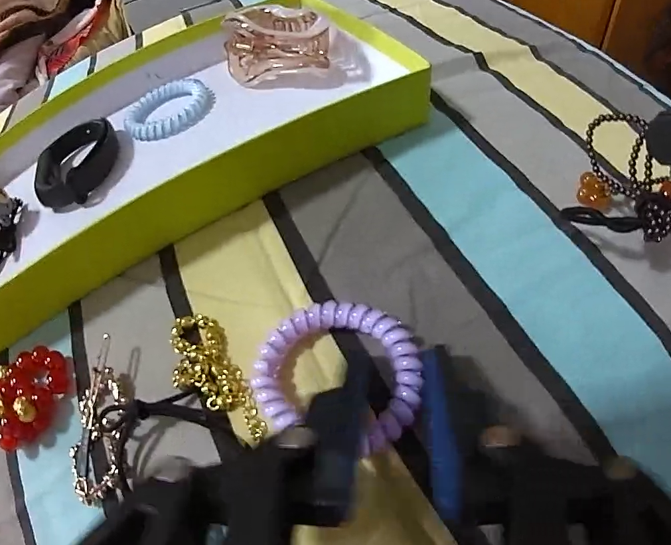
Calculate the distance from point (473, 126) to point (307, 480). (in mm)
About 183 mm, straight-line.
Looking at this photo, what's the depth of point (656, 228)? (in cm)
11.3 cm.
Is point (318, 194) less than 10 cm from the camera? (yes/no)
no
